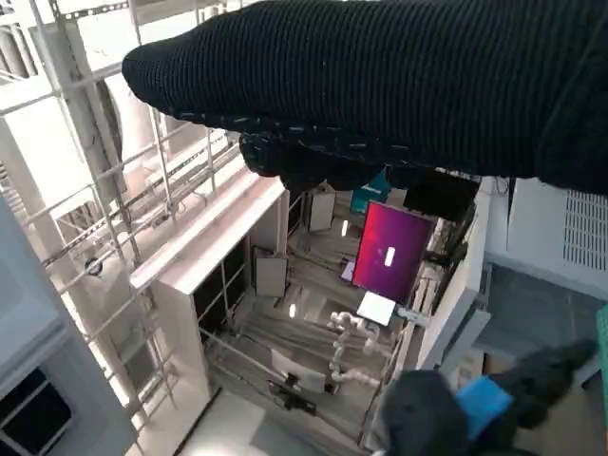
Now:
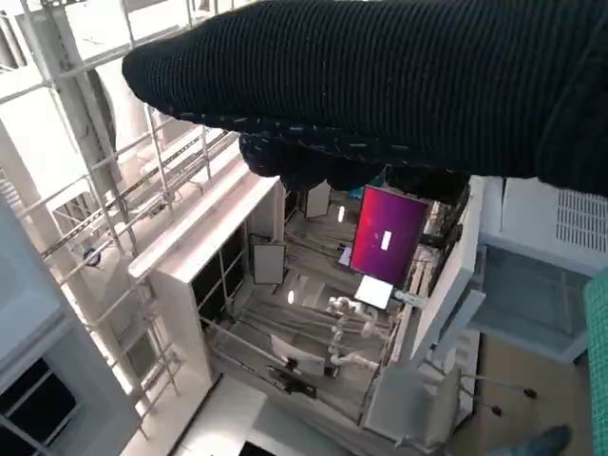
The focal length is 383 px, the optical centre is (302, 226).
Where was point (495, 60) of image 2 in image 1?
on the gripper
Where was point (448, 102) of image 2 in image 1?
on the gripper
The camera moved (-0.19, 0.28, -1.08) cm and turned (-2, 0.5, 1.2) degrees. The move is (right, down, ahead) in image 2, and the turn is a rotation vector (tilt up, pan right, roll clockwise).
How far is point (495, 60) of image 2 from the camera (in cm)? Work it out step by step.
In image 1: it moves with the camera, so can't triangulate
Depth ≈ 5.5 cm
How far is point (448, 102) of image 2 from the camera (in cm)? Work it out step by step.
In image 1: it moves with the camera, so can't triangulate
Depth ≈ 6.0 cm
